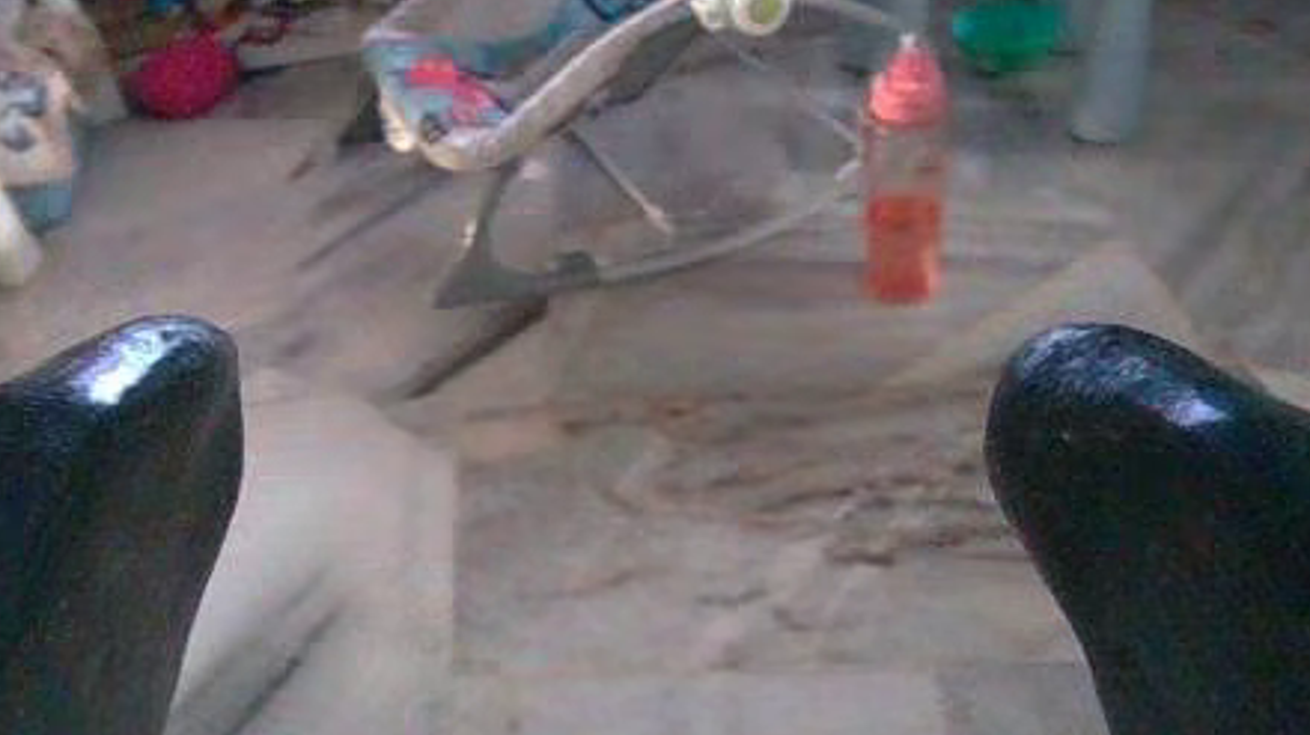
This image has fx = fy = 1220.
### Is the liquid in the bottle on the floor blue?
No, the liquid in the bottle is red.

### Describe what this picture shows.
A blurry view between two shiny black gripper fingers shows a streaky grey-brown floor with a clear bottle of red liquid, what looks like a baby bouncer seat, and some colourful round objects in the background.

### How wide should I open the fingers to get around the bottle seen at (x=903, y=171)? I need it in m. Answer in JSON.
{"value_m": 0.077}

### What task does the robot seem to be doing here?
It seems to be moving its open gripper over the floor, perhaps to pick something up, though it isn't holding anything yet.

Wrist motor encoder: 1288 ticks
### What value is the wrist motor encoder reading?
1288 ticks

